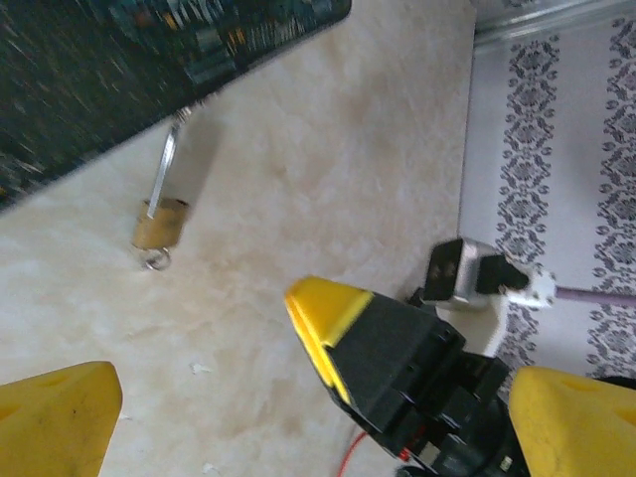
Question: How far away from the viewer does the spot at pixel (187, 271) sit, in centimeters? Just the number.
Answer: 24.6

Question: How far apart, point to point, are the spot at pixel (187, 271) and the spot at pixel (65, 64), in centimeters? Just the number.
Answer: 15.0

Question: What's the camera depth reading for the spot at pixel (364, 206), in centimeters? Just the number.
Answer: 39.5

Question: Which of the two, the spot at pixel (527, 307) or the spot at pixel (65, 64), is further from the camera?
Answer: spot at pixel (527, 307)

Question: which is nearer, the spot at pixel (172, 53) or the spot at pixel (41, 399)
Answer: spot at pixel (41, 399)

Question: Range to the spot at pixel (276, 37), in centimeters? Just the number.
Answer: 17.6

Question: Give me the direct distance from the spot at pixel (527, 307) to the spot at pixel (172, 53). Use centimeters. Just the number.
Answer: 60.9

